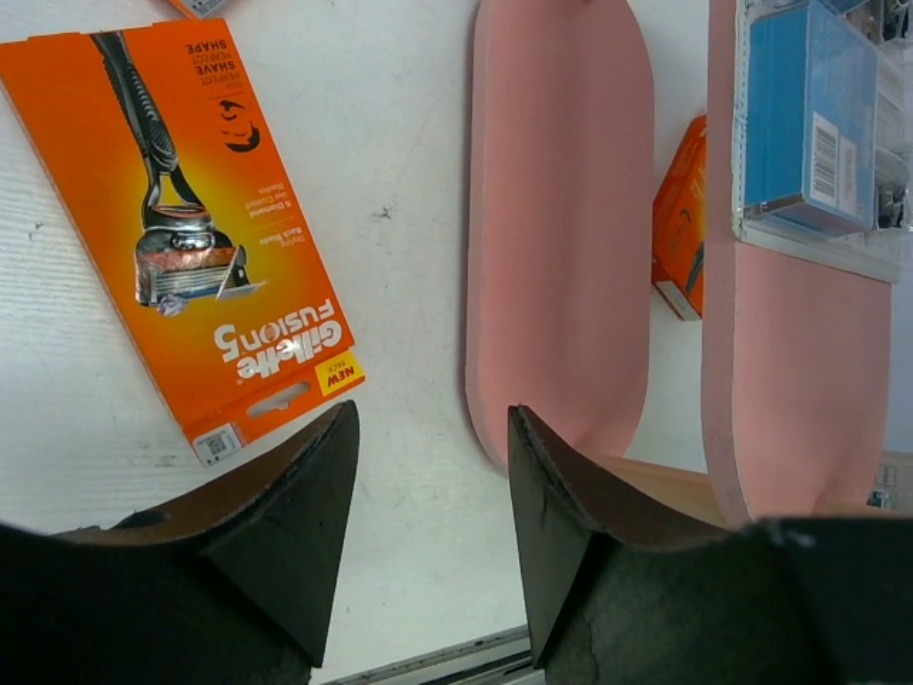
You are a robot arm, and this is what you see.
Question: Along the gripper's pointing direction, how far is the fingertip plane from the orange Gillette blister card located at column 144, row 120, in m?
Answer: Looks like 0.156 m.

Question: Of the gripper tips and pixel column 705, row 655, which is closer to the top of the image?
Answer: The gripper tips are nearer the top of the image than pixel column 705, row 655.

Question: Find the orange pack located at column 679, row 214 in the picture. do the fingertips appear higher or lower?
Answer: In the picture, the fingertips appear lower than the orange pack located at column 679, row 214.

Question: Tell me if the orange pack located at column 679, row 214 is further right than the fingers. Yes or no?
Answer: Yes

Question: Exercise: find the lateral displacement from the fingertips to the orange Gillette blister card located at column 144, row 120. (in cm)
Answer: 13.7 cm to the left, approximately.

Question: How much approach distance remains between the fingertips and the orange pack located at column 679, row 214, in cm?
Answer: Estimated 33.0 cm.

